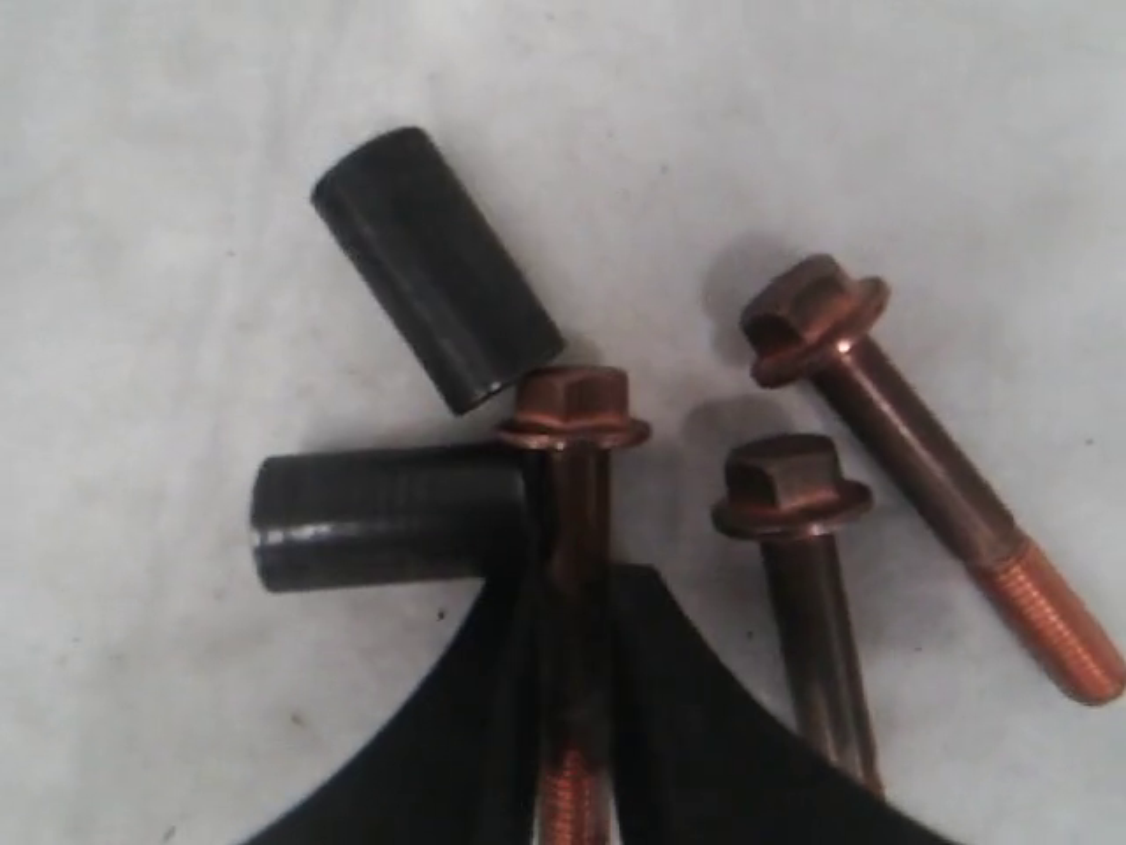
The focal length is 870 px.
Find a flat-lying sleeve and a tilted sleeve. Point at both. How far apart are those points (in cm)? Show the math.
Flat-lying sleeve: pixel (389, 514), depth ~ 10.1 cm
Tilted sleeve: pixel (437, 264), depth ~ 10.0 cm
Offset in the image plane ~ 3.0 cm
Depth offset = 10.1 - 10.0 = 0.1 cm
Straight-line distance = sqrt(offset in the image plane**2 + depth offset**2) = sqrt(3.0**2 + 0.1**2) = 3.0 cm
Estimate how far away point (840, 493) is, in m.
0.105
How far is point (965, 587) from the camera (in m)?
0.120
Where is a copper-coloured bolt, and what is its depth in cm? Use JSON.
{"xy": [572, 411], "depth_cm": 10.1}
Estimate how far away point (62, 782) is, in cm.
11.3
